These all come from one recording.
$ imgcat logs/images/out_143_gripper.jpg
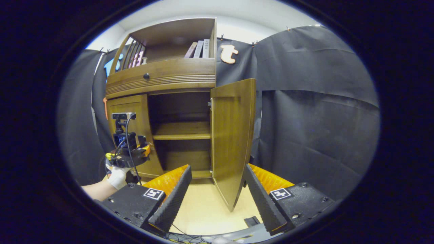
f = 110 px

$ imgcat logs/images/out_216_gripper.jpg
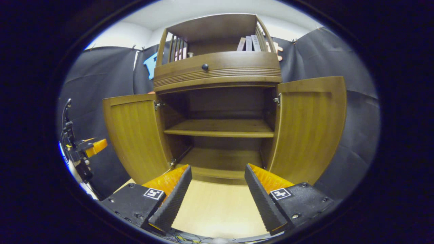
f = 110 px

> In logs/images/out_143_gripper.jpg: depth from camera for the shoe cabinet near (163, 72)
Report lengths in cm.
It's about 34.4 centimeters away.
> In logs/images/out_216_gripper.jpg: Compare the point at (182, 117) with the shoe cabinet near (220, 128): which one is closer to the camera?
I'd say the shoe cabinet near (220, 128).
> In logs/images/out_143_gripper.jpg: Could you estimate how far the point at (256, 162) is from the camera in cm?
About 117.5 centimeters.
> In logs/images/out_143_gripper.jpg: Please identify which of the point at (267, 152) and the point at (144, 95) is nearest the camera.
That's the point at (144, 95).
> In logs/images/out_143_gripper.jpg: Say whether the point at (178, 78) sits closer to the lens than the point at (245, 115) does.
No.
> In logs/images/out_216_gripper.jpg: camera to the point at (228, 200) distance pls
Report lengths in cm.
About 41.5 centimeters from the camera.
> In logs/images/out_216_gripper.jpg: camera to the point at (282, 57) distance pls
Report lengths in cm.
Roughly 72.4 centimeters.
